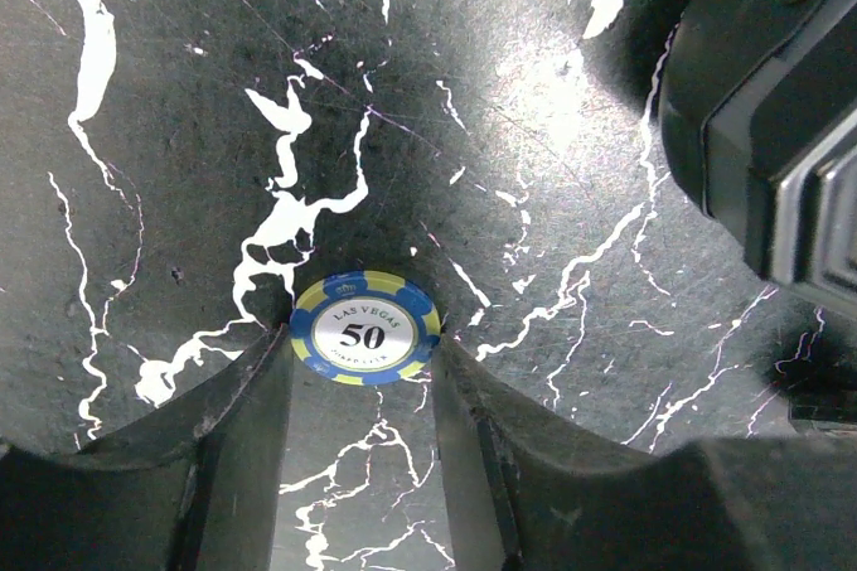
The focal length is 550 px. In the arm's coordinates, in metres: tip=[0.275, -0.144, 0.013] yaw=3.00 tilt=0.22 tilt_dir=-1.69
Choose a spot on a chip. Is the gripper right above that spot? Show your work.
Chip: pixel (364, 322)
Where the gripper would land: (359, 338)
Offset right in the picture ≈ 0.001 m
Offset up in the picture ≈ 0.010 m
Picture right, in the arm's axes = (cos(yaw), sin(yaw)) = (cos(3.00), sin(3.00)) = (-0.990, 0.141)
Picture up, in the arm's axes = (-sin(yaw), cos(yaw)) = (-0.141, -0.990)
Move = offset right × picture right + offset up × picture up = 0.001 × (-0.990, 0.141) + 0.010 × (-0.141, -0.990) = (-0.002, -0.010) m
Target = tip + move = (0.275, -0.144) + (-0.002, -0.010) = (0.273, -0.154) m
Length of the move = √((-0.002)² + (-0.010)²) = 0.010 m
Lined up (within 0.02 m)? 0.010 < 0.02, so yes
